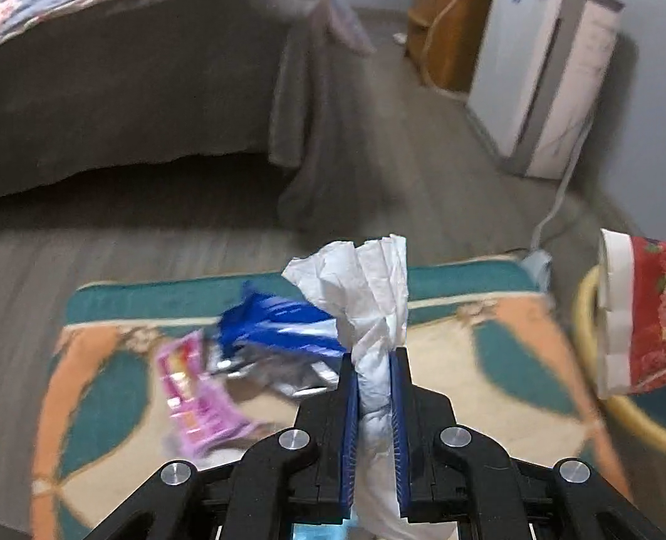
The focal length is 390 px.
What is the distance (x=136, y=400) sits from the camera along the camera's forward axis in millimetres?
294

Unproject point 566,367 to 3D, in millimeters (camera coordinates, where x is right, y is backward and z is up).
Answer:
(226, -319, -97)

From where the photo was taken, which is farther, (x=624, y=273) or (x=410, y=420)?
(x=624, y=273)

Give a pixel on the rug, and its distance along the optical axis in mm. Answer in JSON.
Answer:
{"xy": [521, 375], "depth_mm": 319}

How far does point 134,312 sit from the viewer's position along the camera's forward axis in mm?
344

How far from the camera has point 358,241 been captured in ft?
2.580

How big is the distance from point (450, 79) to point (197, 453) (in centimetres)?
161.2

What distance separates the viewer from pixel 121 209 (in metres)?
0.820

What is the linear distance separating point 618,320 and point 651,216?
852 mm

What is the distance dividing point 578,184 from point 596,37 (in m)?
0.474

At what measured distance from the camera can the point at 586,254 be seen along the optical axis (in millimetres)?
799

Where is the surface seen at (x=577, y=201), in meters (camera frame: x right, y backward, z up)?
(0.715, -0.962, 0.207)

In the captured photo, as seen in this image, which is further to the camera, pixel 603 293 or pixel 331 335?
pixel 331 335

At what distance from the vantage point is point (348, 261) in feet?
0.464

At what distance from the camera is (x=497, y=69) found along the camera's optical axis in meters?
0.977

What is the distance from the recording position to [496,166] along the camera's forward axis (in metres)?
1.040

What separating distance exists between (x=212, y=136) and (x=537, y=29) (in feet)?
2.655

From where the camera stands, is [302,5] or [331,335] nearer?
[331,335]
